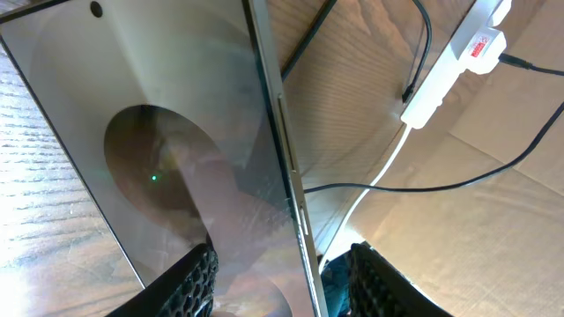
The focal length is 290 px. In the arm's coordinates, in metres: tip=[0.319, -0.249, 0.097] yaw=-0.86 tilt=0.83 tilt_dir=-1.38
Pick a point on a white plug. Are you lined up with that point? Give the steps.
White plug: at (477, 45)
Spot straight below the gripper: (281, 260)
Gap right in the image ~ 0.392 m
Gap up in the image ~ -0.074 m, after correcting for the viewing angle (in raw pixels, the point is above the landing spot)
Image right, in the arm's axes = (cos(yaw), sin(yaw)) = (cos(-0.86), sin(-0.86)) = (0.652, -0.758)
Image up, in the arm's axes = (-sin(yaw), cos(yaw)) = (0.758, 0.652)
Move = gap right * image right + gap up * image up = 0.392 * (0.652, -0.758) + (-0.074) * (0.758, 0.652) = (0.199, -0.345) m
New position = tip + move = (0.319, -0.249) + (0.199, -0.345) = (0.518, -0.594) m
Distance to move = sqrt(0.199**2 + (-0.345)**2) = 0.398 m
Lined up (within 0.02 m)? 0.398 >= 0.02, so no
